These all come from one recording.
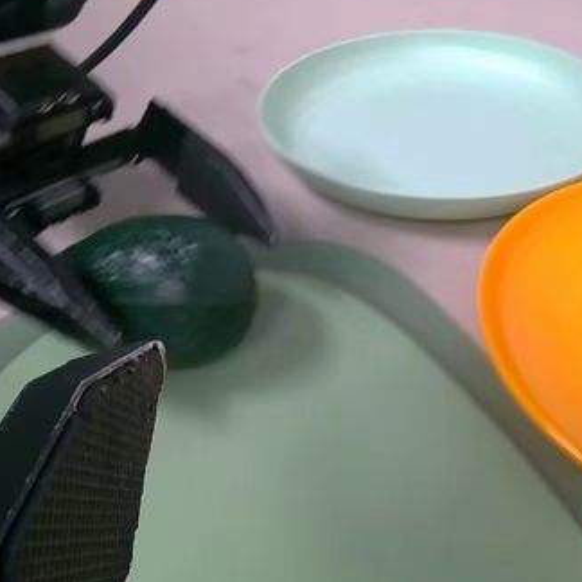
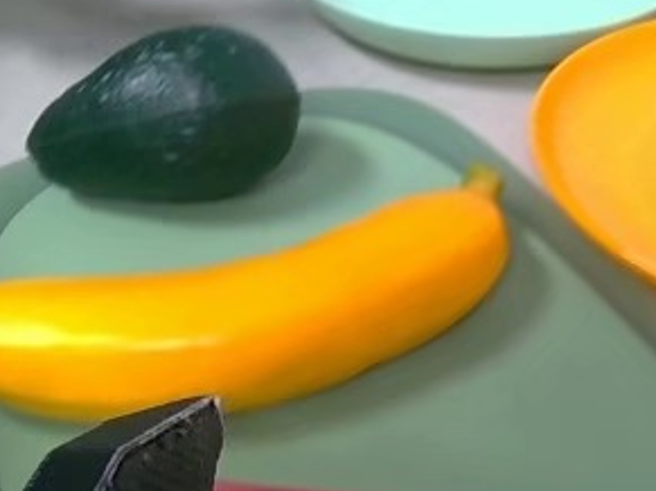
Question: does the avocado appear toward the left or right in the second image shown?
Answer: left

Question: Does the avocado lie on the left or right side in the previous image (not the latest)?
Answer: left

